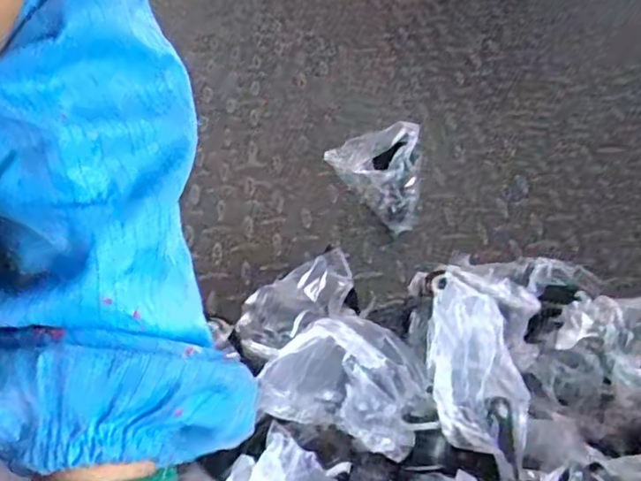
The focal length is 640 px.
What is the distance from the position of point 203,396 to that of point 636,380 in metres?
0.38

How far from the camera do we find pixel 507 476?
15.14 inches

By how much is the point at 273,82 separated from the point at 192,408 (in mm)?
679

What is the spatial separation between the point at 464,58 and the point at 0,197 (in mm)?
641

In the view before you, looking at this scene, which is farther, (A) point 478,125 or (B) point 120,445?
(A) point 478,125

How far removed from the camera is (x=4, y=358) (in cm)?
20.4

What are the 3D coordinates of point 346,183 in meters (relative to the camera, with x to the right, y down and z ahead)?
(0.028, -0.060, 0.679)

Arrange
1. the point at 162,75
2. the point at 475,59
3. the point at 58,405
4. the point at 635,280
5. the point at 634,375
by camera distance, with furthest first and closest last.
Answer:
the point at 475,59, the point at 635,280, the point at 634,375, the point at 162,75, the point at 58,405

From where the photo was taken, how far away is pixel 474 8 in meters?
0.65

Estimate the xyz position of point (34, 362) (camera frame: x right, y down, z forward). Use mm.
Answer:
(-90, 38, 201)

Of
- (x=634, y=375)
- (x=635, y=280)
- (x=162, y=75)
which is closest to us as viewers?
(x=162, y=75)

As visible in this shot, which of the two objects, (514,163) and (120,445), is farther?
(514,163)

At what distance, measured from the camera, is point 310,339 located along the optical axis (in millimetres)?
380

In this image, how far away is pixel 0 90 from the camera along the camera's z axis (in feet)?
0.69

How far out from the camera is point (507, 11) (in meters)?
0.67

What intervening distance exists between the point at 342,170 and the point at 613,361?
0.32 m

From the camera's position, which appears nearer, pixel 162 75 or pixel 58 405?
pixel 58 405

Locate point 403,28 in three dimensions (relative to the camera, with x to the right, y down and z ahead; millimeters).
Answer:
(93, -237, 717)

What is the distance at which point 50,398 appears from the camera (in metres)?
0.20

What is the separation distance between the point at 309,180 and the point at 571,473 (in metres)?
0.43

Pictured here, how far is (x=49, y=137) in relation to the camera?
214 millimetres

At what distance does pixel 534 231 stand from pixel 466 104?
0.22 meters

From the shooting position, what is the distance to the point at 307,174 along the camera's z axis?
726mm
